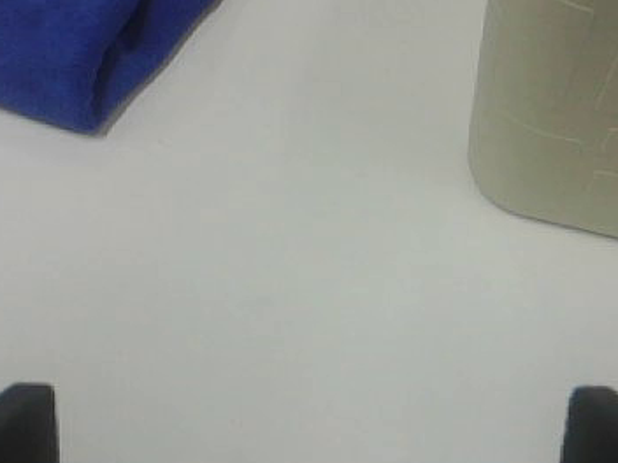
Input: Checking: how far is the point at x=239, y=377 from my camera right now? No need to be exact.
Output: Somewhere near 14in.
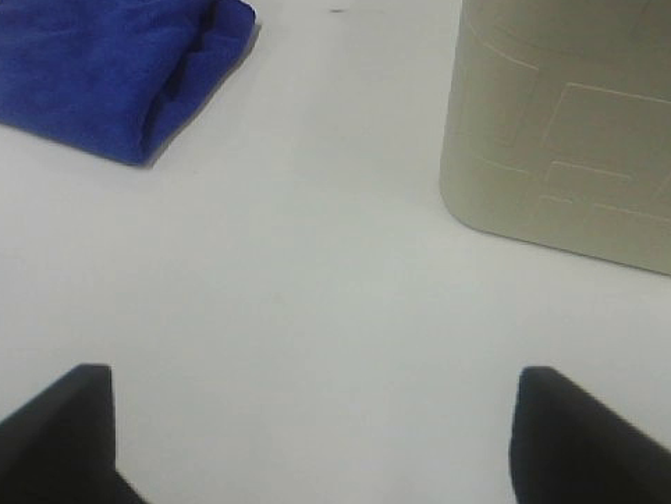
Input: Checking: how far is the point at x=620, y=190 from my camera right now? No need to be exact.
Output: Somewhere near 13in.
